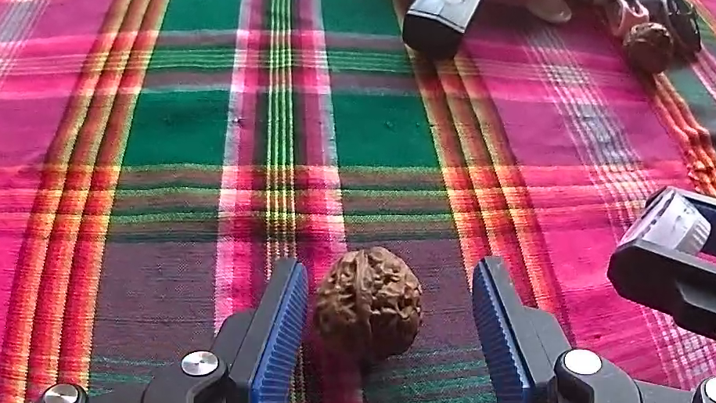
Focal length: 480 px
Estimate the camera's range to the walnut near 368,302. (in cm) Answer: It's roughly 11.0 cm from the lens.
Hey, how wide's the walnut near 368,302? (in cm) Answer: Roughly 2.7 cm.
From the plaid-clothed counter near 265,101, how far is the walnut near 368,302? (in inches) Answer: Approximately 3.8 in.
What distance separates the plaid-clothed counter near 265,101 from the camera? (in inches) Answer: The plaid-clothed counter near 265,101 sits about 7.0 in away.
